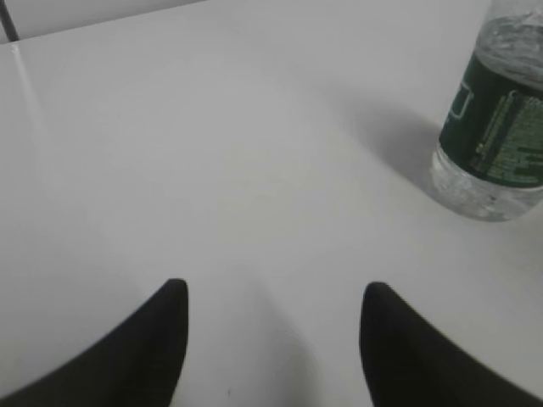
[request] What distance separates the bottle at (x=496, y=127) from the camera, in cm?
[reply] Roughly 18.7 cm.
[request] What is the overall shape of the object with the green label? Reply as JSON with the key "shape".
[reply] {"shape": "cylinder"}
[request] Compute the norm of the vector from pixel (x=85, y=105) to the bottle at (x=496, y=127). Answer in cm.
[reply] I'd say 25.4 cm.
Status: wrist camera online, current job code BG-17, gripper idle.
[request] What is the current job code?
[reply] BG-17
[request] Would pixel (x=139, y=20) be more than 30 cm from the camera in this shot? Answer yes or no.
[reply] Yes.
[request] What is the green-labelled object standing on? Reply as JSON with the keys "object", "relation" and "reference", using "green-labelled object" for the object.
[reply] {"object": "green-labelled object", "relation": "on", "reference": "white tabletop"}
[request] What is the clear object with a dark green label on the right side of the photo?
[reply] It is a clear plastic bottle.
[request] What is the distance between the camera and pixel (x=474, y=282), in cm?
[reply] The camera is 19.1 cm from pixel (x=474, y=282).
